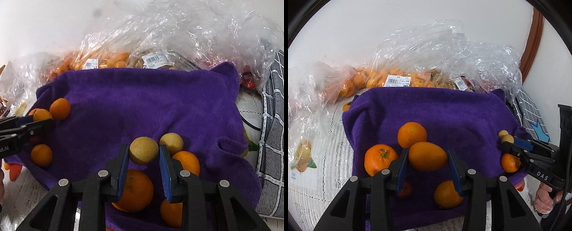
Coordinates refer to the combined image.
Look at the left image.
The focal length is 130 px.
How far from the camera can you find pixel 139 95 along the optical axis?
0.215 metres

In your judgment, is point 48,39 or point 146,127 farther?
point 48,39

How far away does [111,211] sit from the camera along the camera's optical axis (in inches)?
3.53

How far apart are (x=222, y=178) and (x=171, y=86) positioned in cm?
15.4

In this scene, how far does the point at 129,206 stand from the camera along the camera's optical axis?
88 mm

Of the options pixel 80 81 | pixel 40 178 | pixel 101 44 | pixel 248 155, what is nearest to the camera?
pixel 40 178

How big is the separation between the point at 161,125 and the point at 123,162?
0.292ft

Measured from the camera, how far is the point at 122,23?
0.865ft

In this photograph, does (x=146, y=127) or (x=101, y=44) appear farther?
(x=101, y=44)

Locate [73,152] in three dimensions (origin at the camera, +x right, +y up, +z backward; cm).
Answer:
(-9.4, -5.1, -15.9)

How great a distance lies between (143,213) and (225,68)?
0.225 metres

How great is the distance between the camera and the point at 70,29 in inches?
12.79

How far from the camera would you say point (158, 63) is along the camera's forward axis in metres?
0.229

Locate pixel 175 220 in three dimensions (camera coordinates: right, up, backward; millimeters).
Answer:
(25, -82, -76)

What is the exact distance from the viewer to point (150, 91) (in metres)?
0.216

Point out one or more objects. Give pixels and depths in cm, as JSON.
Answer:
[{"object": "round yellow-brown fruit", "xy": [144, 153], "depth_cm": 10.8}]

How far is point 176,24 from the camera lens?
0.213 m

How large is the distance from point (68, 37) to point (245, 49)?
497mm
